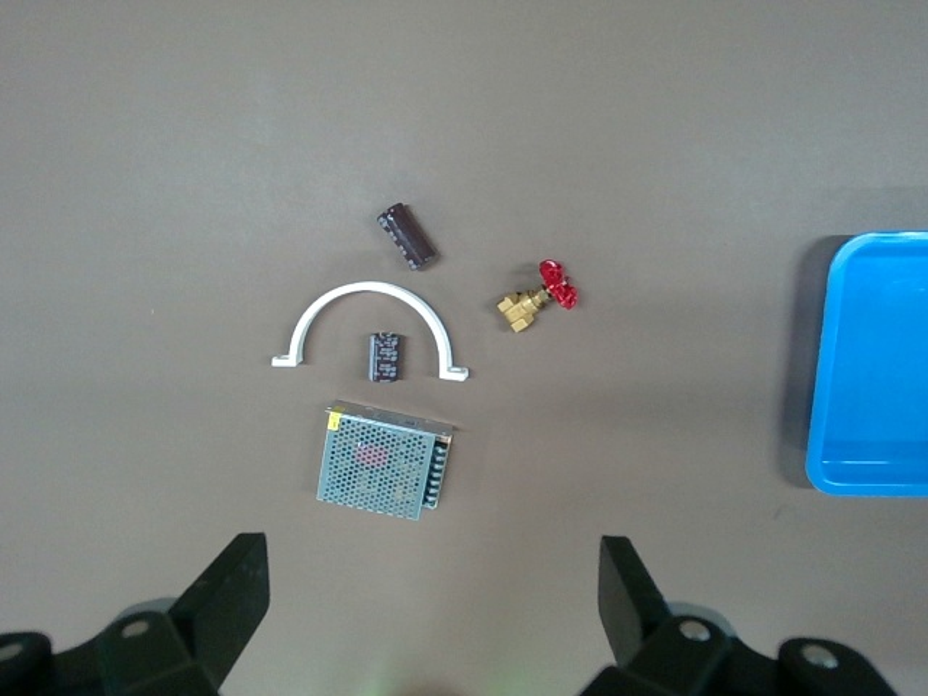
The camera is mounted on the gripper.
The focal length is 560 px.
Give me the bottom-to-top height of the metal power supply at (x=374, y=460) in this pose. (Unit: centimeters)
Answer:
3.6
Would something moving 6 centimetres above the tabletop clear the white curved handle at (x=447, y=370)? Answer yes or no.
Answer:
yes
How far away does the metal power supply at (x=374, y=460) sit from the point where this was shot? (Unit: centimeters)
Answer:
57.4
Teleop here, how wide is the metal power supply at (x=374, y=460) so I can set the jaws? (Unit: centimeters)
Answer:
12.4
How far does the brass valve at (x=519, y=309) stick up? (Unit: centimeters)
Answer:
4.7
